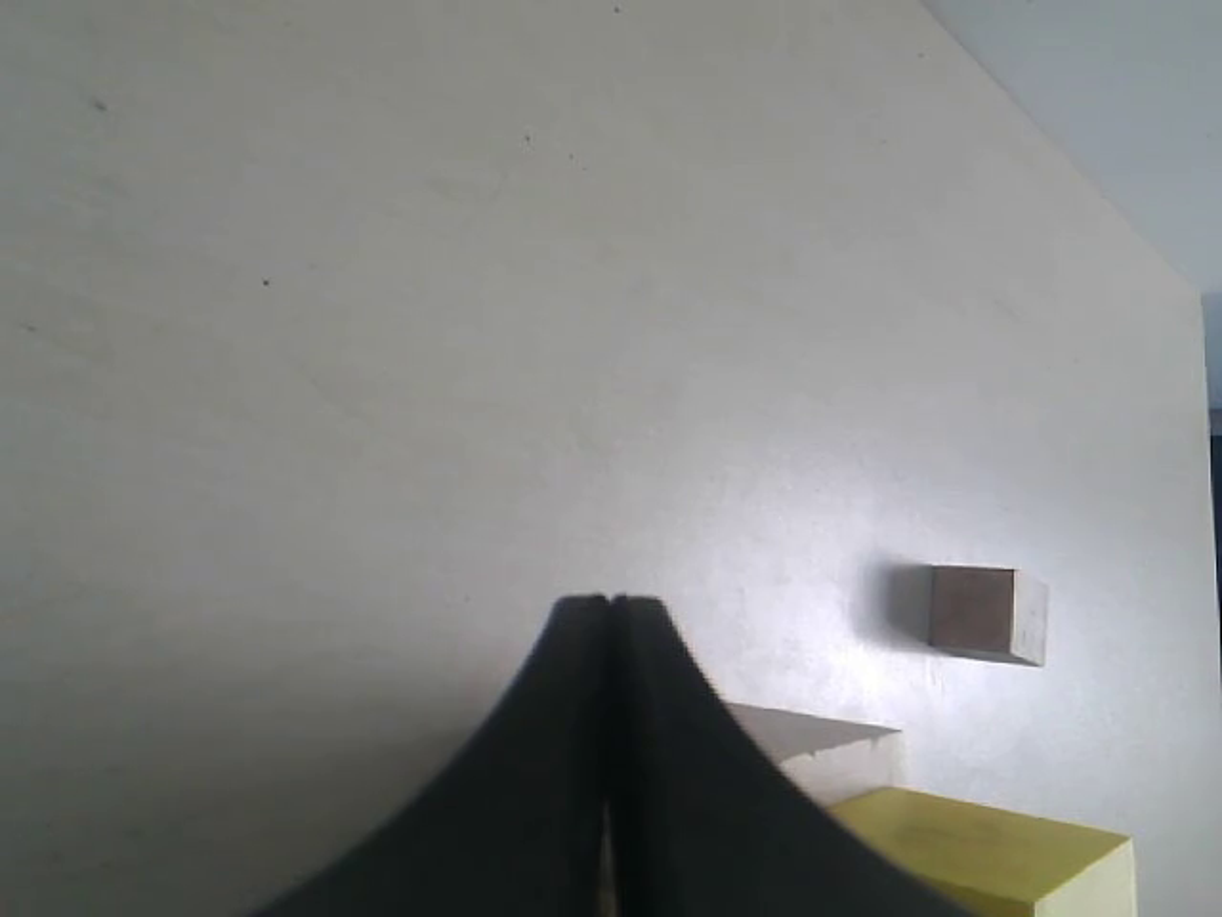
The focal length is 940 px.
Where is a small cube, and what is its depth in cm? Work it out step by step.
Position in the image: (990, 610)
Edge pixels: (933, 609), (1045, 619)
Apparent size = √((1045 − 933)² + (619 − 609)²) = 112 px
Physical size ≈ 5.3 cm
Distance = focal length × physical size / apparent size = 940 × 5.3 / 112 = 44.5 cm
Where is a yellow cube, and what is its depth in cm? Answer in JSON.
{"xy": [1007, 864], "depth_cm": 19.3}
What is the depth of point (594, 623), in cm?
10.6
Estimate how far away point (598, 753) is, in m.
0.090
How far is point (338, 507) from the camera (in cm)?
23.2
